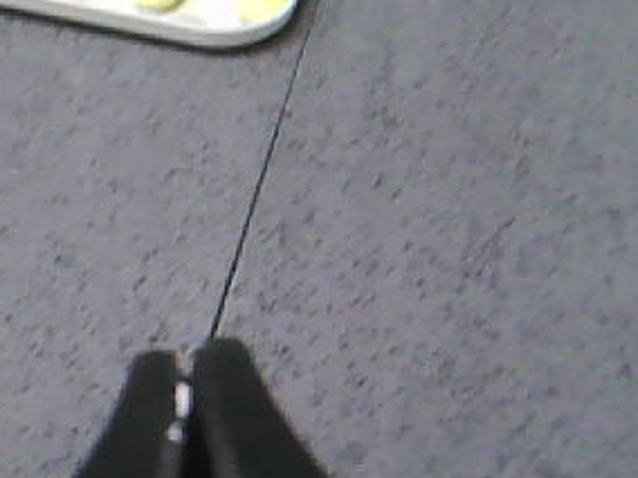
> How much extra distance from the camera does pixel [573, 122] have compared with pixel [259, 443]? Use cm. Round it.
approximately 36 cm
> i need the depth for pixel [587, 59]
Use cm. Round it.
approximately 48 cm
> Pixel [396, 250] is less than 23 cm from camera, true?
no
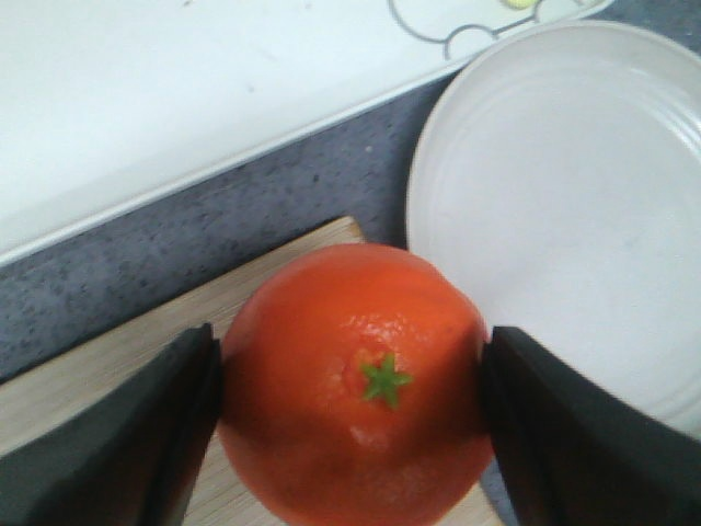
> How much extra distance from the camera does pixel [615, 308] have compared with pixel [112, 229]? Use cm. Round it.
approximately 3 cm
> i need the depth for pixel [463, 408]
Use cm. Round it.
approximately 11 cm
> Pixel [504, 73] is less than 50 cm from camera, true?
yes
